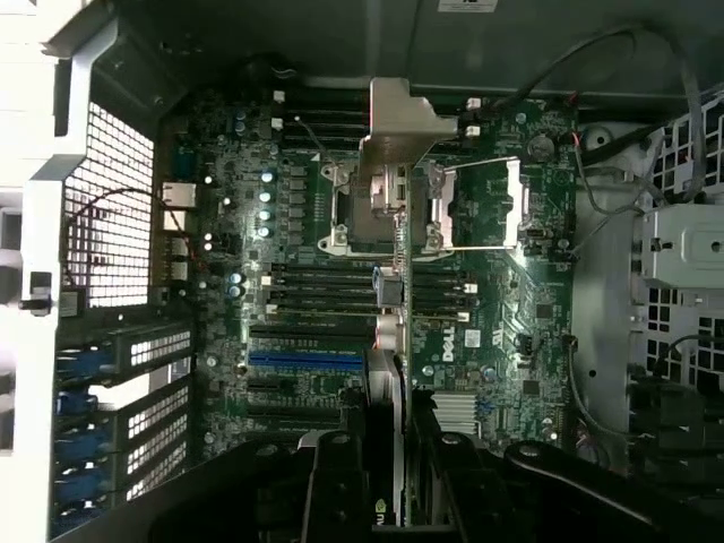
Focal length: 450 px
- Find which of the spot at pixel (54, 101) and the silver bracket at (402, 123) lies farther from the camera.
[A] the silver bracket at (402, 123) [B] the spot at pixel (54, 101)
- B
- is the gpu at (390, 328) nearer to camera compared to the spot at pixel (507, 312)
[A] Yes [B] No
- A
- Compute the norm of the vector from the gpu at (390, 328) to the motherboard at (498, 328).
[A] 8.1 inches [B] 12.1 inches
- A
